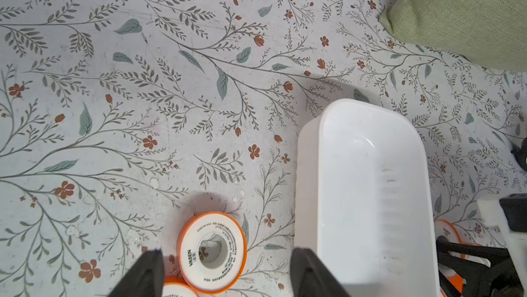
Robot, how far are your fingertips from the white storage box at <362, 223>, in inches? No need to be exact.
~12 in
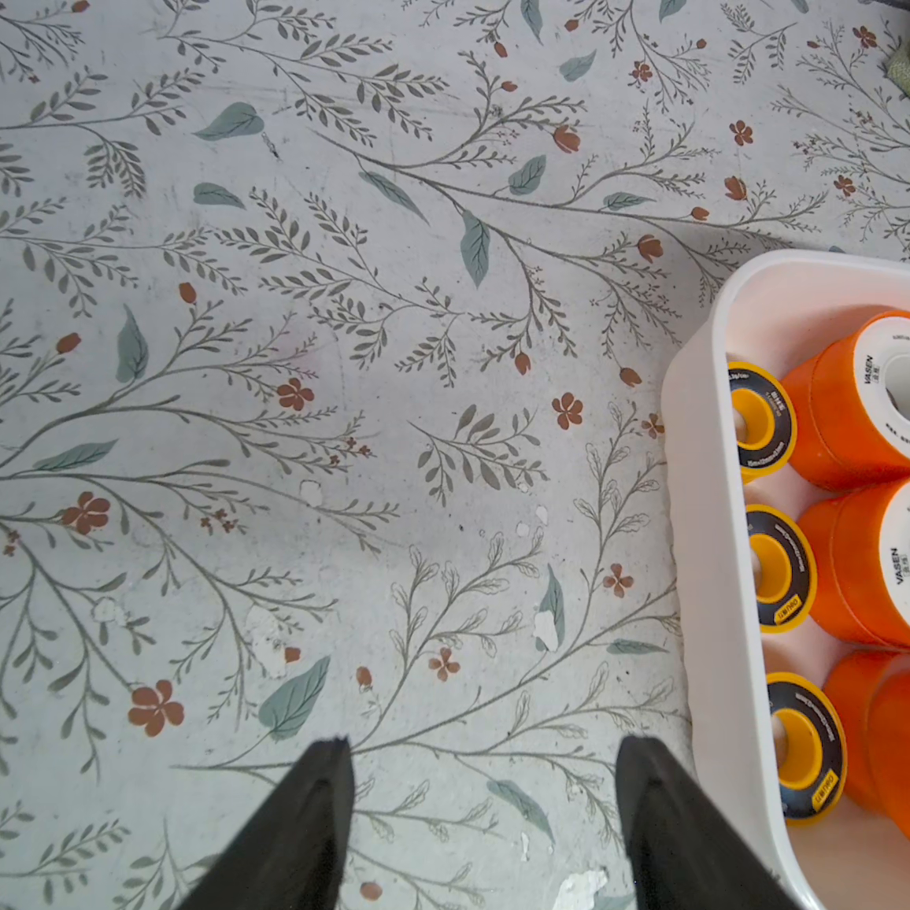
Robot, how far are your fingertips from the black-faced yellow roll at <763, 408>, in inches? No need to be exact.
~9 in
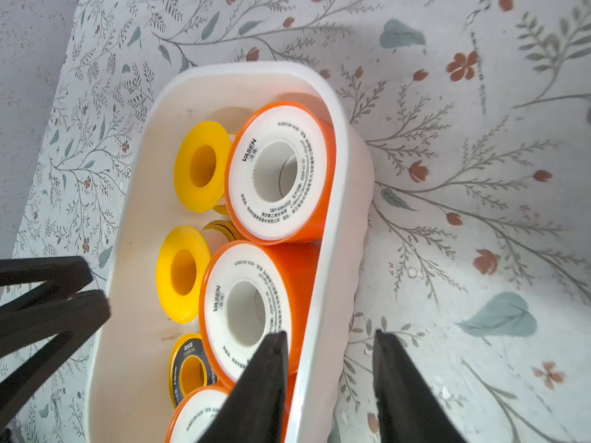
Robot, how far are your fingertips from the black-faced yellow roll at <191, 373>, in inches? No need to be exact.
~7 in
